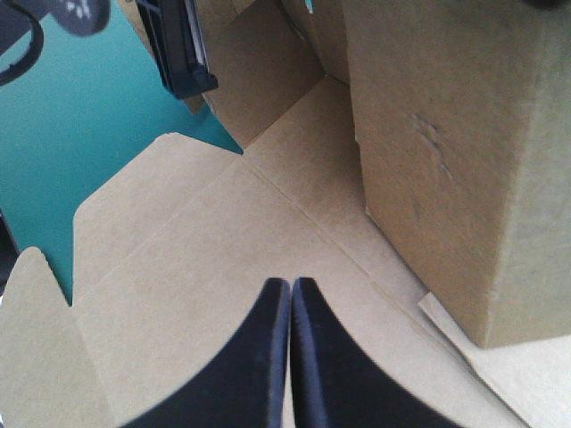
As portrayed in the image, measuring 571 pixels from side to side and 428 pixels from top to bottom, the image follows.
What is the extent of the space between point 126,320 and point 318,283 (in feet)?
0.50

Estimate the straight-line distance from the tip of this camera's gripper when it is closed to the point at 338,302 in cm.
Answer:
15.8

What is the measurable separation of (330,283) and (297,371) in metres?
0.20

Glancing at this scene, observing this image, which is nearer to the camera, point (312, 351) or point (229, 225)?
point (312, 351)

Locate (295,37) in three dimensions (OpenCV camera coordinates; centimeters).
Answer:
(1.0, -13.7, 38.7)

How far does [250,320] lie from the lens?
0.09 m

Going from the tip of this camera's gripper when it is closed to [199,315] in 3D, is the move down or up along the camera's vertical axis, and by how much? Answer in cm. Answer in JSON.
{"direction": "down", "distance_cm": 5.3}

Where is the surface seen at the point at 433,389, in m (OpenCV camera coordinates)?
(0.077, 0.102, 0.231)

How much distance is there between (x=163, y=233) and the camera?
361 millimetres

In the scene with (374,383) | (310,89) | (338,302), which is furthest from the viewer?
(310,89)

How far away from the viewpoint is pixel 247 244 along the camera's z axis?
0.32 meters

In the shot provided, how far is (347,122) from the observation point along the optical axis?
1.128ft

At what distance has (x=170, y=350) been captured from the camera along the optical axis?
0.998ft

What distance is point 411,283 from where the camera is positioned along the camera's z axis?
0.860ft

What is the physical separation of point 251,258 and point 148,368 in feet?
0.33

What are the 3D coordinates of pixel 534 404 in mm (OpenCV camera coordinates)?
(119, 101, 211)

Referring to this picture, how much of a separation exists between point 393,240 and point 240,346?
19.2cm

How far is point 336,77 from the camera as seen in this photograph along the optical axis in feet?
1.21

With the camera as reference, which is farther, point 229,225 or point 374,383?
point 229,225

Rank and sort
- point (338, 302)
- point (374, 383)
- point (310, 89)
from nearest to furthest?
1. point (374, 383)
2. point (338, 302)
3. point (310, 89)

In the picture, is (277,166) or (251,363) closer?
(251,363)

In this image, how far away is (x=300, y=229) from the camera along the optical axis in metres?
0.31

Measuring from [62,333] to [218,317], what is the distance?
0.14 meters

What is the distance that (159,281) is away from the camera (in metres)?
0.34

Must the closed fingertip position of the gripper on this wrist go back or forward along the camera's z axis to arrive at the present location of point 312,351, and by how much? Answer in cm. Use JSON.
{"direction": "back", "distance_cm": 4.0}

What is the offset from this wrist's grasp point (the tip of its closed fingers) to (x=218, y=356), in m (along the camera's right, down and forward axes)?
(-0.013, -0.002, -0.042)

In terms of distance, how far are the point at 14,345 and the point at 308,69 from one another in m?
0.34
